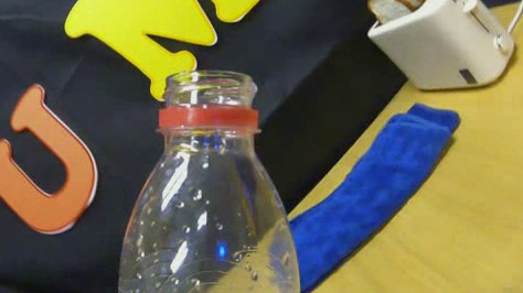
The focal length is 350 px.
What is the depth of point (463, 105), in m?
0.415
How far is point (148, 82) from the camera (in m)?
0.593
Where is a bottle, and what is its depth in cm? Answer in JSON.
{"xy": [209, 270], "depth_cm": 9.4}
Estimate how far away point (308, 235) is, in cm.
47.2
